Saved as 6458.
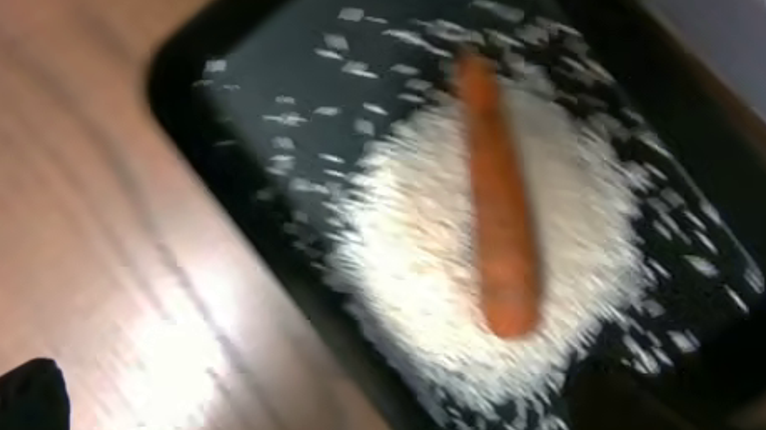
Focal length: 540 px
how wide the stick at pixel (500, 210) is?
~0.023 m.

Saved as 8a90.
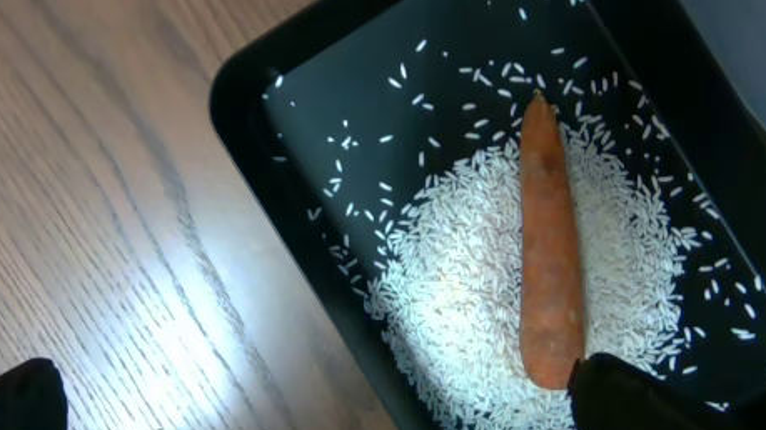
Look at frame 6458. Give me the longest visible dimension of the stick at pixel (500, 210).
~0.124 m.

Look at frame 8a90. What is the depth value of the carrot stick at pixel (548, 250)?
~0.234 m.

